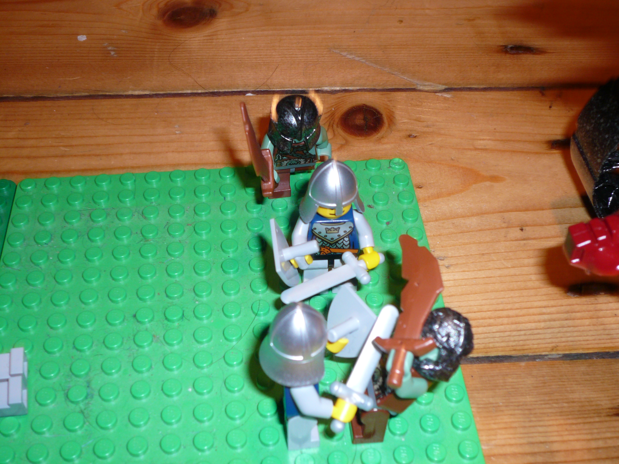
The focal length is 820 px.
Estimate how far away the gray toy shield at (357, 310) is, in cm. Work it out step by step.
Edge pixels: (347, 282), (347, 358)
Actual size: about 1.9 cm
Apparent size = 358 - 282 = 76 px
Depth = focal length * actual size / apparent size = 820 * 1.9 / 76 = 20.5 cm
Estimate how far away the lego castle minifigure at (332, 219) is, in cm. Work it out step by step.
Edge pixels: (328, 159), (327, 270)
Actual size: about 3.0 cm
Apparent size = sqrt((328 - 327)^2 + (270 - 159)^2) = 111 px
Depth = focal length * actual size / apparent size = 820 * 3.0 / 111 = 22.2 cm
